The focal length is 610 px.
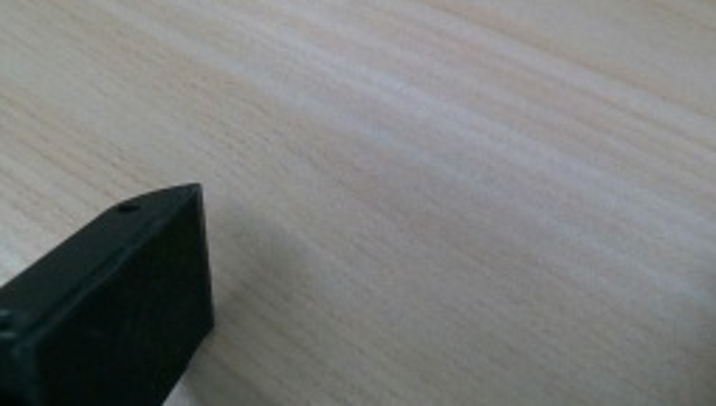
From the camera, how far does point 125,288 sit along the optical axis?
0.221 ft

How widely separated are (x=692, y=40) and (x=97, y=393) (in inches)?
4.58

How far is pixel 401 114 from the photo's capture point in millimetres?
114

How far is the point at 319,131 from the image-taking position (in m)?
0.114

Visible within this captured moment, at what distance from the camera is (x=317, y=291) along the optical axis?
0.102 metres

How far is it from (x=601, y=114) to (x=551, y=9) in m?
0.027

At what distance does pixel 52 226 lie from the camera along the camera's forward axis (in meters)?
0.112

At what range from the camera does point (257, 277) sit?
0.104 meters

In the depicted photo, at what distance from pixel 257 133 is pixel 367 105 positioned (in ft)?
0.069

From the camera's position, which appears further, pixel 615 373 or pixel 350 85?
pixel 350 85

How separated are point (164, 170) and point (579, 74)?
0.260 feet

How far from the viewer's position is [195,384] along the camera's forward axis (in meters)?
0.099

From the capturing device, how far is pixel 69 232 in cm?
11.0

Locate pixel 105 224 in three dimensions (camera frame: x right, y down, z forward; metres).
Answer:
(-0.028, 0.002, 0.073)

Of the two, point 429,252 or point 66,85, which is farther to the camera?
point 66,85

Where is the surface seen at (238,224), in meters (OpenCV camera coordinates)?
(-0.020, 0.003, 0.109)

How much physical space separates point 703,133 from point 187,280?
9.1 cm

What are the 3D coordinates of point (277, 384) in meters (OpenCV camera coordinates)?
(-0.012, 0.027, 0.097)

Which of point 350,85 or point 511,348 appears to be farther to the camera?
point 350,85

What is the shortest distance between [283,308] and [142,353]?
32mm

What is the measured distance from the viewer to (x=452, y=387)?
0.094 metres
